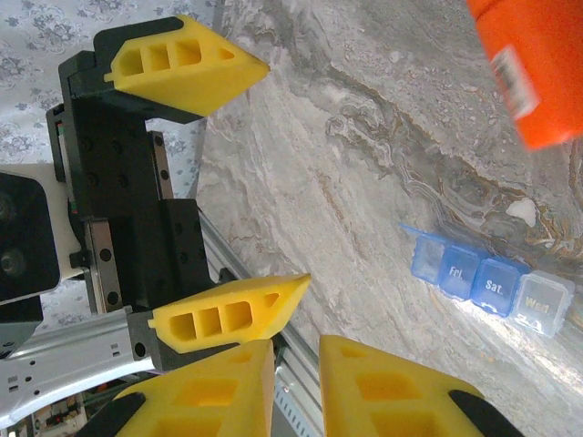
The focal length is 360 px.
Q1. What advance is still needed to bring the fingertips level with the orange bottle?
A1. roughly 15.2 centimeters

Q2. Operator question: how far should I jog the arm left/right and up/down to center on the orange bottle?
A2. 13.3 centimeters right / 8.0 centimeters up

